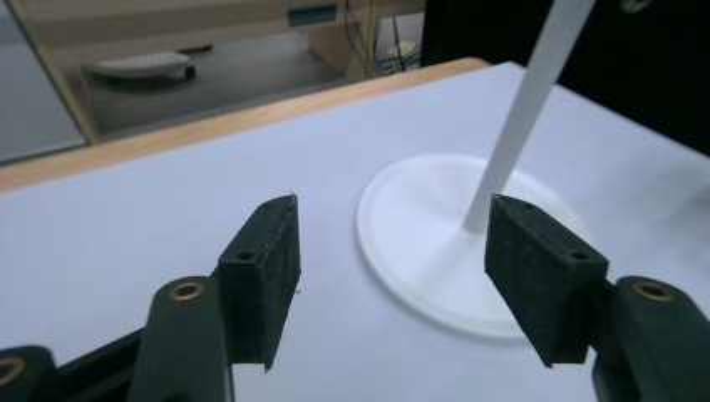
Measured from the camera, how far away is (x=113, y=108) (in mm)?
1514

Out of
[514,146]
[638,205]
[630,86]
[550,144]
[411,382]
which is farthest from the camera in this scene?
[630,86]

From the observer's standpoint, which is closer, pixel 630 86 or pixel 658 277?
pixel 658 277

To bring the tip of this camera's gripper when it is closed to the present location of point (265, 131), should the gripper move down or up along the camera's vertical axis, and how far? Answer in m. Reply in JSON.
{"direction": "up", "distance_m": 0.090}

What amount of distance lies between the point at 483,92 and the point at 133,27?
1.14 meters

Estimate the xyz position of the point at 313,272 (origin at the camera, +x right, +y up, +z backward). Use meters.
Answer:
(-0.033, -0.057, -0.290)

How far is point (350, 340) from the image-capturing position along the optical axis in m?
0.25

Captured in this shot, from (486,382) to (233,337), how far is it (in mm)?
217

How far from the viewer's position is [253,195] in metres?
0.35

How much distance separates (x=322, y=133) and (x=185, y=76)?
1609 millimetres

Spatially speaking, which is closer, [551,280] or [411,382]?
[551,280]

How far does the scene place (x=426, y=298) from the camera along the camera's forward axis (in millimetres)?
270

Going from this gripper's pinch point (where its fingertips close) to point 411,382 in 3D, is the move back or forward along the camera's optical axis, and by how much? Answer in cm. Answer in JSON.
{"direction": "forward", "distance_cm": 11.9}

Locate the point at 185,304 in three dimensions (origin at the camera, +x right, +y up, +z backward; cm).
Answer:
(-2.9, -1.8, -6.2)

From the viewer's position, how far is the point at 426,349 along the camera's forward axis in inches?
9.83

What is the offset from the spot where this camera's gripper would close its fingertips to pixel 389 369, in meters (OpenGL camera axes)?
(0.013, -0.103, -0.125)

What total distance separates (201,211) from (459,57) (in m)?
1.36

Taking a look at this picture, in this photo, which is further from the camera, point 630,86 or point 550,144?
point 630,86

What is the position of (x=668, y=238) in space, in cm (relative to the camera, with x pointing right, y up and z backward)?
(29.5, -3.5, -33.9)

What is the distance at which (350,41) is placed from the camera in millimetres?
1676

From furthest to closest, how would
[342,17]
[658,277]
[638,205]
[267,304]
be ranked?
1. [342,17]
2. [638,205]
3. [658,277]
4. [267,304]

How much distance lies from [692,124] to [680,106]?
0.06 metres

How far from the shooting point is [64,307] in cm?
25.6

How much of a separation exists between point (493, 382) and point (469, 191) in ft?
0.59

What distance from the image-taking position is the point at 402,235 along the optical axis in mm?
314

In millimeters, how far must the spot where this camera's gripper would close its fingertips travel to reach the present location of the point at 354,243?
202

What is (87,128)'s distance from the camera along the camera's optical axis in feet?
4.00
